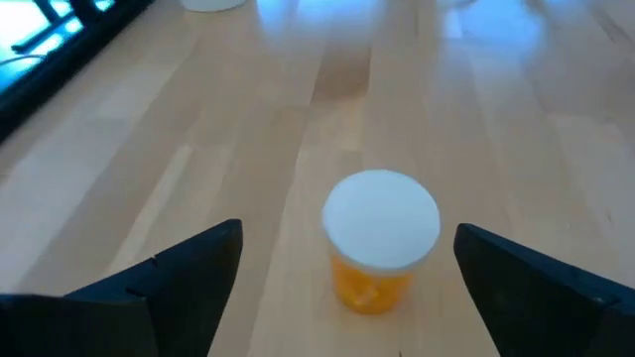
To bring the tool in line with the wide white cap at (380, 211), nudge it right.
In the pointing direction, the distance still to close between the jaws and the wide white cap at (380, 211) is 0.020 meters.
